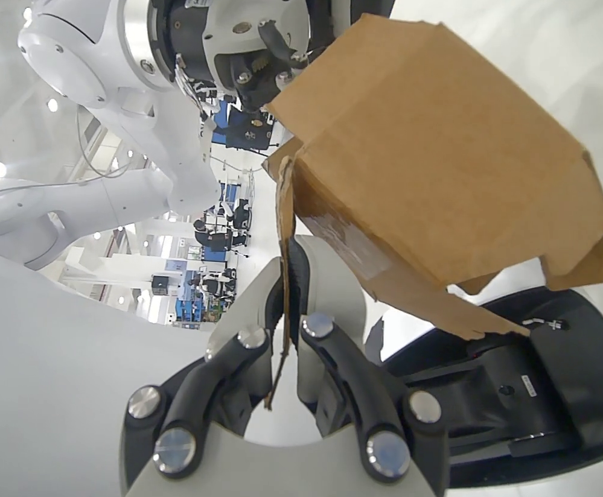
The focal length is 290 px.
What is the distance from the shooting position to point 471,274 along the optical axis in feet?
0.341

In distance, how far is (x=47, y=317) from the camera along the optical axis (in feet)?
0.871

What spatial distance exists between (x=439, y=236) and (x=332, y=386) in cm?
6.5

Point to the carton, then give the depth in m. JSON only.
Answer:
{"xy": [438, 149], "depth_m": 0.112}

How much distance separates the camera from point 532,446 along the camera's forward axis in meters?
0.517

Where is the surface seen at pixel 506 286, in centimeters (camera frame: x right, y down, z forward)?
(39.9, 7.3, 58.1)

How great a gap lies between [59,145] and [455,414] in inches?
249.62

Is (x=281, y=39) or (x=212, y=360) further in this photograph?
(x=281, y=39)

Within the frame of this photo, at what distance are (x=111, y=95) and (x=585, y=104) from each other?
1.209ft

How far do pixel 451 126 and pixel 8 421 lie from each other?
369 millimetres

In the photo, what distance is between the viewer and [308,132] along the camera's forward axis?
0.386 ft

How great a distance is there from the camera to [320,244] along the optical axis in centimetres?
11.2

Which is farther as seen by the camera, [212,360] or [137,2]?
[137,2]

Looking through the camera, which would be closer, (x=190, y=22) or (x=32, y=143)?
(x=190, y=22)

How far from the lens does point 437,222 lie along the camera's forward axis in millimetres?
107

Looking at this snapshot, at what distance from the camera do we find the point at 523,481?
459 millimetres

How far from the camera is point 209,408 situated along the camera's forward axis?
6.5cm

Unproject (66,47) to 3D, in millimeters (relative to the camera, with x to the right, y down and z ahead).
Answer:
(-169, -147, 187)
